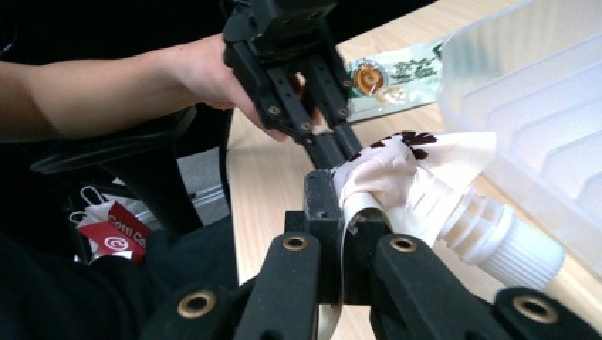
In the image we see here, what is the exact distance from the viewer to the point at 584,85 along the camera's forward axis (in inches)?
8.46

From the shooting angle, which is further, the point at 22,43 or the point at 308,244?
the point at 22,43

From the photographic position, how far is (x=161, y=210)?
0.418m

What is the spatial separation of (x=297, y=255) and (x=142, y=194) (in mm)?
396

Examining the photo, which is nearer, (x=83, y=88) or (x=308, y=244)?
(x=308, y=244)

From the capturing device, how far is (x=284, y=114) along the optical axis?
20.1cm

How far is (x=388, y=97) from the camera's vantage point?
0.356 m

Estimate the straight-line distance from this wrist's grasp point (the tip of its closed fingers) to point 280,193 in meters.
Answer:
0.203

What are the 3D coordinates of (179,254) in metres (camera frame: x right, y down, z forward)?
(-0.133, 0.093, 0.338)

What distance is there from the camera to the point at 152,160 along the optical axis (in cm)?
39.2

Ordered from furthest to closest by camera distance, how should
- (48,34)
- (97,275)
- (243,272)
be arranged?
(48,34), (97,275), (243,272)

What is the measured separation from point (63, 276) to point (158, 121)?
0.191 meters

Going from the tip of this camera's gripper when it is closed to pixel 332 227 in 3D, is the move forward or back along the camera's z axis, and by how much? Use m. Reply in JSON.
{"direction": "back", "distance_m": 0.035}

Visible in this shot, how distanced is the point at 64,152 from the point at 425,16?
55.1cm

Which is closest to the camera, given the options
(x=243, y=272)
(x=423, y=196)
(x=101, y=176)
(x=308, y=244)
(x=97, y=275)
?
(x=308, y=244)

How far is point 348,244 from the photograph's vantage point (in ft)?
0.251

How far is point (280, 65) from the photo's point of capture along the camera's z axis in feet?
0.670

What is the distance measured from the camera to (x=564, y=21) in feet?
0.797

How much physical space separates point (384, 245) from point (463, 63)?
0.792ft

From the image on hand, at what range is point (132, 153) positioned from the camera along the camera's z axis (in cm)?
37.5

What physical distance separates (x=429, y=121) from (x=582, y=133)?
0.133 meters

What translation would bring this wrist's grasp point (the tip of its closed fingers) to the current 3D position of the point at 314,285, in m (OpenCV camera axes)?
(-0.006, 0.015, -0.055)

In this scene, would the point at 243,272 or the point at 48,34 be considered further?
the point at 48,34

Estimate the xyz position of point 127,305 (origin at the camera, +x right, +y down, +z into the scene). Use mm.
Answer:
(-164, 128, 290)

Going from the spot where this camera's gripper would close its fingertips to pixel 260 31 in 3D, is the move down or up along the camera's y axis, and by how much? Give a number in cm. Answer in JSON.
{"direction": "up", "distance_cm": 8.7}

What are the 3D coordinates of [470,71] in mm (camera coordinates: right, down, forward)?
(142, -82, 256)

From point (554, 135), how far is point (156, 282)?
35.9 centimetres
